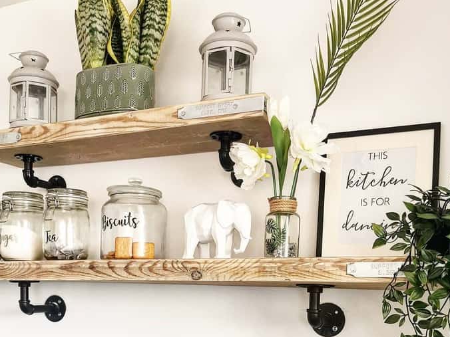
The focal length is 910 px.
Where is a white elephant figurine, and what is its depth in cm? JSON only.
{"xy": [216, 228], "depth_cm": 197.3}
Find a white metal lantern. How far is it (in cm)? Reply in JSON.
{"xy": [227, 57], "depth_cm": 196.0}
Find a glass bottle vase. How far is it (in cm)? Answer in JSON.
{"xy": [281, 228], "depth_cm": 188.8}
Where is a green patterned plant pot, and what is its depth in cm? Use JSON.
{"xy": [114, 90], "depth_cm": 207.2}
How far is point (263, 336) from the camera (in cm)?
208.1
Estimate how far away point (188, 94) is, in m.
2.198
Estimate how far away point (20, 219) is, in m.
2.189
